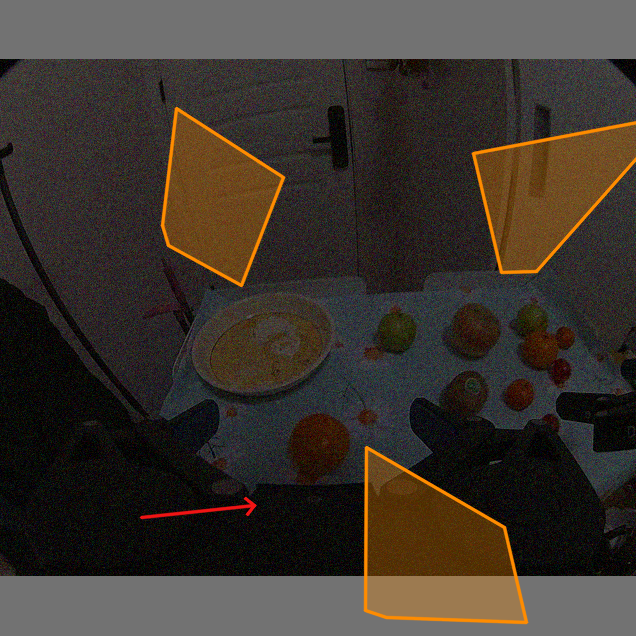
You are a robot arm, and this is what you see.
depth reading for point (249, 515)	0.05 m
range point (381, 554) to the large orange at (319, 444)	0.23 m
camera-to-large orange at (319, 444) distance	0.26 m
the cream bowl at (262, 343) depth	0.43 m
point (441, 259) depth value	0.82 m
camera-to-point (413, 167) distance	0.91 m
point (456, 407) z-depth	0.29 m
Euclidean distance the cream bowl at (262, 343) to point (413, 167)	0.89 m
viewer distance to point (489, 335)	0.33 m
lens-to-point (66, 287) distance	0.57 m
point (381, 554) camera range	0.04 m
